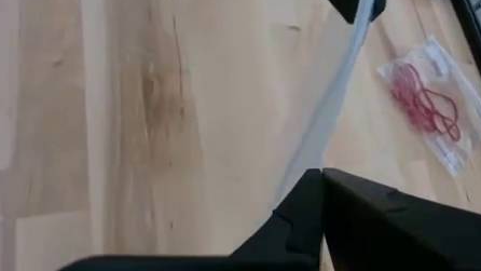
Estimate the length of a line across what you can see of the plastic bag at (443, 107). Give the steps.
True span ≈ 15.6 cm
Edges: (405, 57), (475, 148)
Apparent span = √((475 - 405)² + (148 - 57)²) = 115 px
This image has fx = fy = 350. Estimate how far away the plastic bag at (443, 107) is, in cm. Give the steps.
Depth = focal length × true span / apparent span = 350 × 15.6 / 115 = 47.5 cm
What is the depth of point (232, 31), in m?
0.362
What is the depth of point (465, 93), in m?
0.505
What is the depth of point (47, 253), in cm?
23.1
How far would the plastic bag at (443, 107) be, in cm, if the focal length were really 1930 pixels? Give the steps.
Depth = focal length × true span / apparent span = 1930 × 15.6 / 115 = 261.8 cm
